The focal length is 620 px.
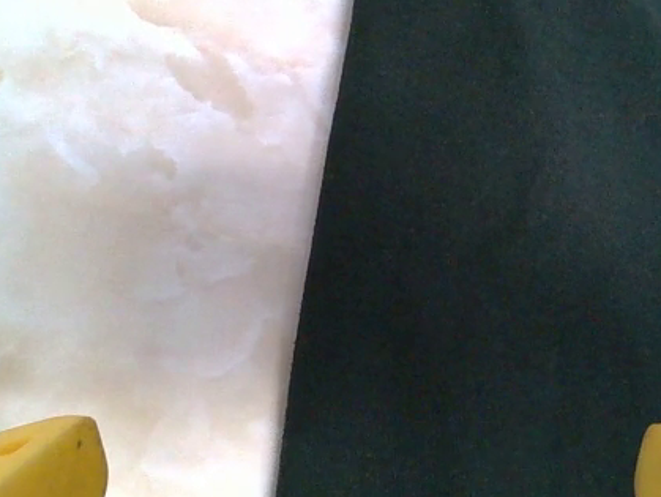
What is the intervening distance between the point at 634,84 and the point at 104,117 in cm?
18.1

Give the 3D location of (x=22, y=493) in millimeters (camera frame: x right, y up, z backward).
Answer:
(-37, -29, -77)

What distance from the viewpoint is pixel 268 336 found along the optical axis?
0.177m

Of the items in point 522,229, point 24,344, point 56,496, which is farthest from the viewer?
point 522,229

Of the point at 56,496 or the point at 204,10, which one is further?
the point at 204,10

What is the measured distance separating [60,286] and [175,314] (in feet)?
0.101

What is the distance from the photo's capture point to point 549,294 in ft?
0.639

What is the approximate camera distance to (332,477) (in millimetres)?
171

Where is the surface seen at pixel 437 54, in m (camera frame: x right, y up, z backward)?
(0.036, 0.065, -0.203)

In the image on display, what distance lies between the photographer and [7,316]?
16.5 centimetres

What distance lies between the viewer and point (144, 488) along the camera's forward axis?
0.164 metres

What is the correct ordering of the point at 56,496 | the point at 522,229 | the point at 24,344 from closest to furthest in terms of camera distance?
the point at 56,496 → the point at 24,344 → the point at 522,229

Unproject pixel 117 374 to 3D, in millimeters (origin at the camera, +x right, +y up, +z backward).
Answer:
(-56, -33, -167)

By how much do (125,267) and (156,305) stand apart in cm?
1.3

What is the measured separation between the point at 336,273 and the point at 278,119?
0.166 feet

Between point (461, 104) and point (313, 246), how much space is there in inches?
2.72

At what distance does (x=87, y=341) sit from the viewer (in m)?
0.167

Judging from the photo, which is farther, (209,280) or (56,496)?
(209,280)

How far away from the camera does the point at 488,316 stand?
18.9 cm

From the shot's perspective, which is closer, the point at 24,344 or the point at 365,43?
the point at 24,344

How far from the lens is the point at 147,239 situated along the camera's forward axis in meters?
0.175

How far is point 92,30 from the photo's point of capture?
7.21 inches

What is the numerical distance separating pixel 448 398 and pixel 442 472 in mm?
21
